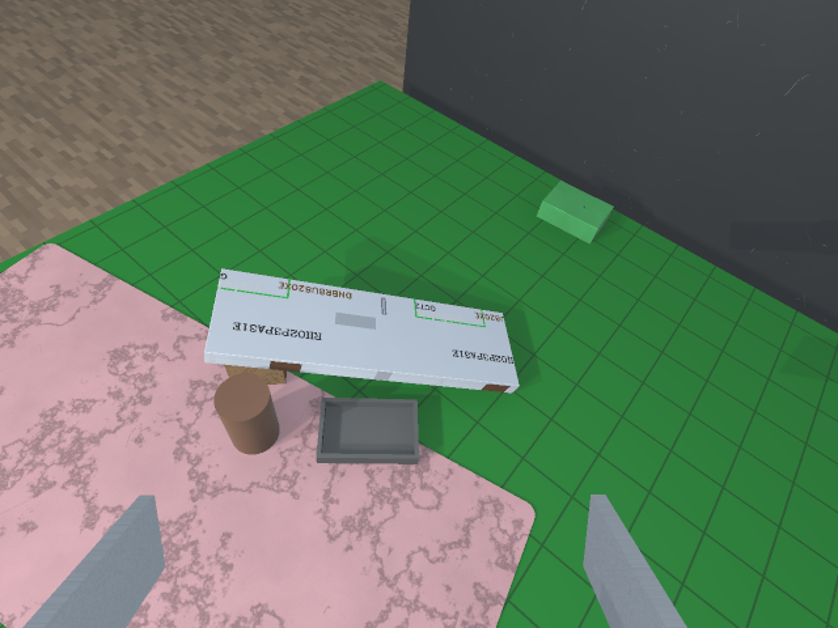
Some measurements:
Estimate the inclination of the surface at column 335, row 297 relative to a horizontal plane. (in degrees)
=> 14 deg
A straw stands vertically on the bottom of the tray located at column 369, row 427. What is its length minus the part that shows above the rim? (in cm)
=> 0.8cm
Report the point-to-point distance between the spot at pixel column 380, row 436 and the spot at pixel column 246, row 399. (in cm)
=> 10.3cm
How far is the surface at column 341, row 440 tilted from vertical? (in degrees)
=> 90 deg
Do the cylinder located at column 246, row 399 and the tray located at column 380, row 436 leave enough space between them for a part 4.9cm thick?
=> No
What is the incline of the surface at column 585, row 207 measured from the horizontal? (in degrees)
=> 0 deg
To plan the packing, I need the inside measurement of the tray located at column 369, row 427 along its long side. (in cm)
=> 6.6cm
